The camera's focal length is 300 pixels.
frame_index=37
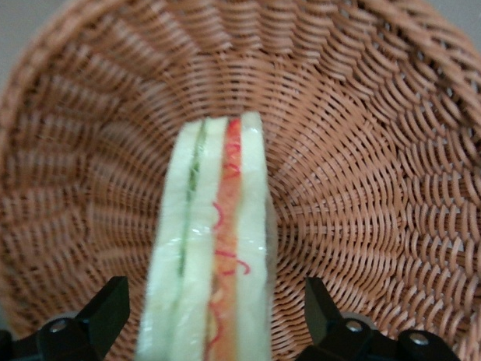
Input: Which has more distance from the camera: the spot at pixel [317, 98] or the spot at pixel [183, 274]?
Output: spot at pixel [317, 98]
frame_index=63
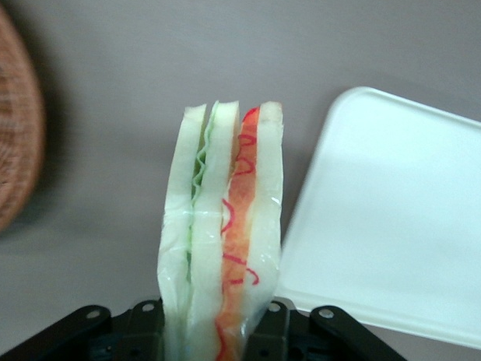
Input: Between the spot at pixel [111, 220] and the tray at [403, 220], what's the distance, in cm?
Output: 33.1
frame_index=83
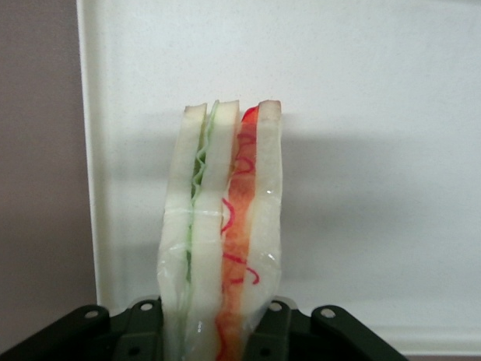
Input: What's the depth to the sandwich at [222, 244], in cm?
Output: 12.1
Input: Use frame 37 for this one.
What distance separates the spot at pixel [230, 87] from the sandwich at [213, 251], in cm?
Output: 10.7
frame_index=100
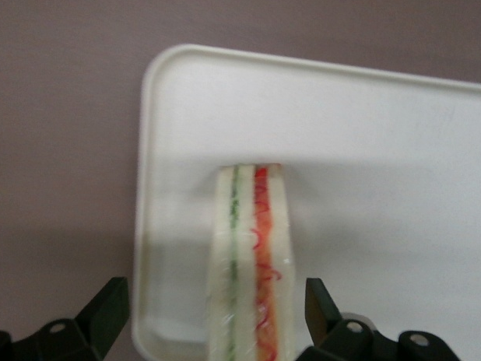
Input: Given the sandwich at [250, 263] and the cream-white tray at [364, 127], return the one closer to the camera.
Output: sandwich
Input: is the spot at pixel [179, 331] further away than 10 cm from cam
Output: Yes.
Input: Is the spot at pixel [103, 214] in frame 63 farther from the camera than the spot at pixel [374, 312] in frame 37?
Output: Yes.
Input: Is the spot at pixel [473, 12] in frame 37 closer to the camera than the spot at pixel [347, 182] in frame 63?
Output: Yes.
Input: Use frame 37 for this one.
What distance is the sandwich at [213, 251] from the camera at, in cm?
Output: 12.7
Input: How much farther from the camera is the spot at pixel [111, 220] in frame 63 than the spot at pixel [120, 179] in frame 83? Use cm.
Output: 13.8
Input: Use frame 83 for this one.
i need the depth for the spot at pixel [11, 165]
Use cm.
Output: 19.6
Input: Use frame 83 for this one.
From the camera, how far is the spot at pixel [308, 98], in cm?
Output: 19.4
